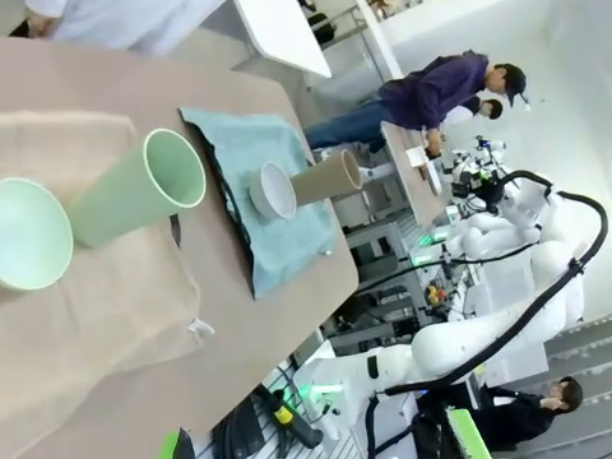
farther one between the green bowl @ (23, 235) and the spot at pixel (253, 209): spot at pixel (253, 209)
farther one between the spot at pixel (10, 106) and the spot at pixel (152, 412): spot at pixel (152, 412)
farther one between the spot at pixel (191, 381) and the spot at pixel (72, 195): spot at pixel (191, 381)
